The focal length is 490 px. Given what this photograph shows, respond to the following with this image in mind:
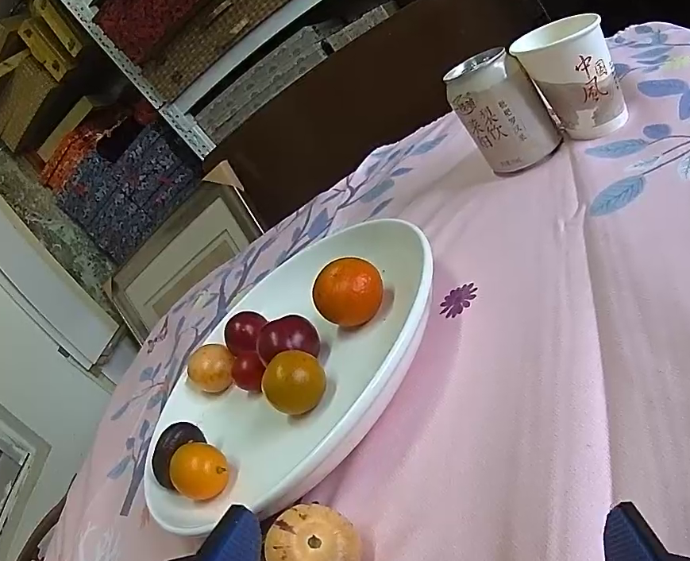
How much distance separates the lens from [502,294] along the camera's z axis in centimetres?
25.8

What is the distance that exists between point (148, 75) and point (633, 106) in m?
1.225

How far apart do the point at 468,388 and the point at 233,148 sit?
46.16 inches

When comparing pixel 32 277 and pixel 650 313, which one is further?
pixel 32 277

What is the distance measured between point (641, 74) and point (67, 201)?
1721 millimetres

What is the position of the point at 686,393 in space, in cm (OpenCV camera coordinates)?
(11.8, 3.5, 13.7)

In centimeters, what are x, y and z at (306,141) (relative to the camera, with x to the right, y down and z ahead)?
(-10.5, -34.9, 120.0)

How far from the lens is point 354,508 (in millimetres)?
212

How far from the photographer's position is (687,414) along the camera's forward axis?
0.431ft

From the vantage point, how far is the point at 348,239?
388 mm

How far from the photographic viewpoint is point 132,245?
62.74 inches

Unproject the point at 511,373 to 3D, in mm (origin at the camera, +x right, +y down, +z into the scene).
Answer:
(75, 41, 209)

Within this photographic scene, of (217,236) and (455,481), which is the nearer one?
(455,481)

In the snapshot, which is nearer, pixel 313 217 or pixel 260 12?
pixel 313 217

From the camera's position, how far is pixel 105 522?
0.405 meters

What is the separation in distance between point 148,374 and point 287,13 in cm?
88.4

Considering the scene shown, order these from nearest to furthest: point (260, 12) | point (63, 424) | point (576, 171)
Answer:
1. point (576, 171)
2. point (260, 12)
3. point (63, 424)

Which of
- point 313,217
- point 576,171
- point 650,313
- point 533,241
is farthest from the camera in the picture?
point 313,217

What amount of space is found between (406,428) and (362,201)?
32.7cm

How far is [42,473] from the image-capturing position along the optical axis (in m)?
1.163

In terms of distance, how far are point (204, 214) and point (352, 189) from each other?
2.813 feet

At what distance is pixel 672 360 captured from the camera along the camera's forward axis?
15.0cm

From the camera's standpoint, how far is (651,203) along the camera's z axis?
0.220 metres
